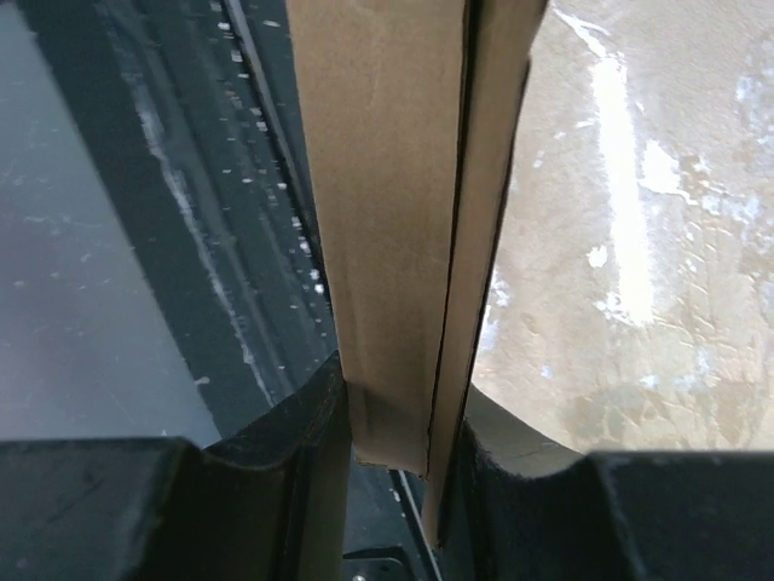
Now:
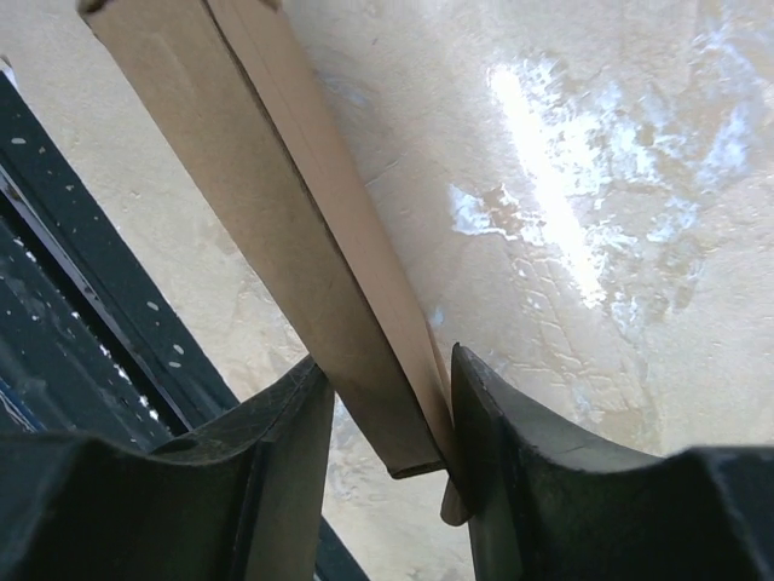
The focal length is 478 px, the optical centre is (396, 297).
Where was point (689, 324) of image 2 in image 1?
out of view
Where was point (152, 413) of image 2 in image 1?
[318, 287]
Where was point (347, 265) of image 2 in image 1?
moved
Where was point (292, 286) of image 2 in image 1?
moved
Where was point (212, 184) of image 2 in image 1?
moved
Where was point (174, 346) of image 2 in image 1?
hidden
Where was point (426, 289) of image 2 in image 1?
[598, 232]
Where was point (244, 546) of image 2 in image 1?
on the gripper
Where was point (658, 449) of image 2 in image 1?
[758, 424]
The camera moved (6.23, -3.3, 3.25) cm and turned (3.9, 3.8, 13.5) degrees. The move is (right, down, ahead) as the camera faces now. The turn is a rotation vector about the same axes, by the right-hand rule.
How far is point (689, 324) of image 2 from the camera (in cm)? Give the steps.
Same point in image 1: out of view, so can't triangulate
Estimated depth ≈ 20.5 cm
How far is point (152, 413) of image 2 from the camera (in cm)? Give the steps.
Same point in image 1: (318, 287)
Lens distortion: small
Corrected for the turn = (318, 287) rotated by (-3.9, -3.8, -13.5) degrees = (289, 342)
Disparity in x = 289 - 152 = 137 px
Pixels from centre = 289 - 396 = -107 px
Depth = (focal length · move right - pixels from centre · move ahead) / disparity = (478 · 6.23 - (-107) · 3.25) / 137 = (2977.94 - (-347.75)) / 137 = 3325.69 / 137 = 24.3 cm
